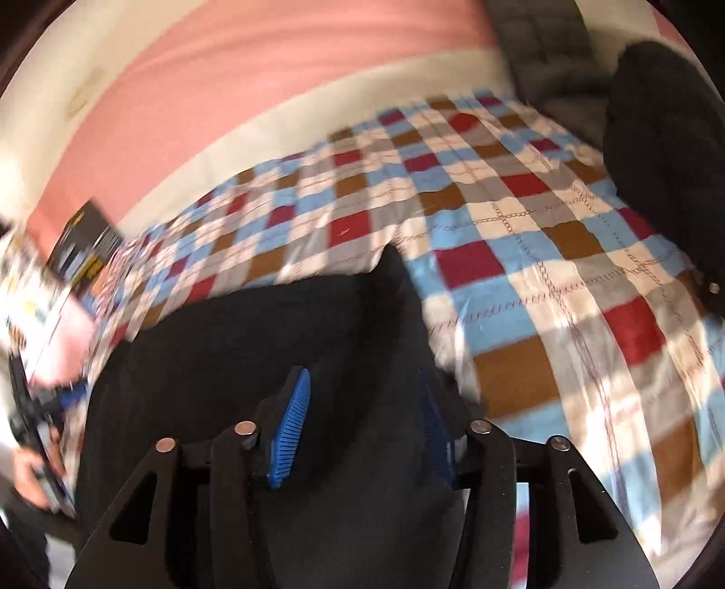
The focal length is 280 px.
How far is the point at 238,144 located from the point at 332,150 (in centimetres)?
31.1

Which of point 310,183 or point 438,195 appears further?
point 310,183

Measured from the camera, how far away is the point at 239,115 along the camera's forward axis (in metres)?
0.612

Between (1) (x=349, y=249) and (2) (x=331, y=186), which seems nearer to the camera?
(1) (x=349, y=249)

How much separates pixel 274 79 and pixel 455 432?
0.846 meters

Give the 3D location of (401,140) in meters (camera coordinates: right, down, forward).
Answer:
(0.097, -0.384, 0.568)

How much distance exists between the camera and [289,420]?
8.5 cm

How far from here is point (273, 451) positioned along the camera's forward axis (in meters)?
0.068

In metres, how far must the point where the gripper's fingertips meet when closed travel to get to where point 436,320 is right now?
0.164

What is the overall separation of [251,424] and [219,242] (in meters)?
0.584

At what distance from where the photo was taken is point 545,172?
358 millimetres

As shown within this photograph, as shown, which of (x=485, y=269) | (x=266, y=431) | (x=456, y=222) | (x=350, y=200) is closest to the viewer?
(x=266, y=431)

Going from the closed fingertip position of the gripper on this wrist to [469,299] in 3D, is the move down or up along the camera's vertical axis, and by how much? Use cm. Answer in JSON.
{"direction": "up", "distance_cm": 4.3}

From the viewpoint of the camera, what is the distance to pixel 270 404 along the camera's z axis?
90 millimetres

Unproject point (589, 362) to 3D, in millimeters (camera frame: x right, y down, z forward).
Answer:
(205, 51, 183)

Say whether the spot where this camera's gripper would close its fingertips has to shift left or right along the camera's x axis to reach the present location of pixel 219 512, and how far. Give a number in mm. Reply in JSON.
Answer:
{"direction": "left", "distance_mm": 32}

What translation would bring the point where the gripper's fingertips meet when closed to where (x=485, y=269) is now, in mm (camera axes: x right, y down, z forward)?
(138, -76, 158)

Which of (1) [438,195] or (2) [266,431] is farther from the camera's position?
(1) [438,195]

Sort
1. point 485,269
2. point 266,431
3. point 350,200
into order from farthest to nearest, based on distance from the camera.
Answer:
point 350,200 → point 485,269 → point 266,431

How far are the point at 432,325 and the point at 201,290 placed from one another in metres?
0.420

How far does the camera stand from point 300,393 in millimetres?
102

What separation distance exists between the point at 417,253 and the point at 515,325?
0.154 m

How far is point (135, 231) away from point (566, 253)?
1.287 meters

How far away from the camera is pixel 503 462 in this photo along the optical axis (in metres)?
0.059

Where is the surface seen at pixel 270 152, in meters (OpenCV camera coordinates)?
(-0.267, -0.459, 0.717)

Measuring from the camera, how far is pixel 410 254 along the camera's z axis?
34.3cm

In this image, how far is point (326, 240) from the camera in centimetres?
42.1
